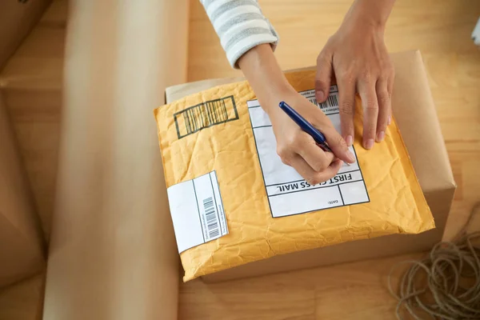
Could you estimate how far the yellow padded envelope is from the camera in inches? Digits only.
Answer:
34.3
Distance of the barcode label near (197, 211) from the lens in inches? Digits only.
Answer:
34.6
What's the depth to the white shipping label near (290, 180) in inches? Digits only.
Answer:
34.3
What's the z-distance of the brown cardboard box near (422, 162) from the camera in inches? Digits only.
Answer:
35.7
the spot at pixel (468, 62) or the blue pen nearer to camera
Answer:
blue pen
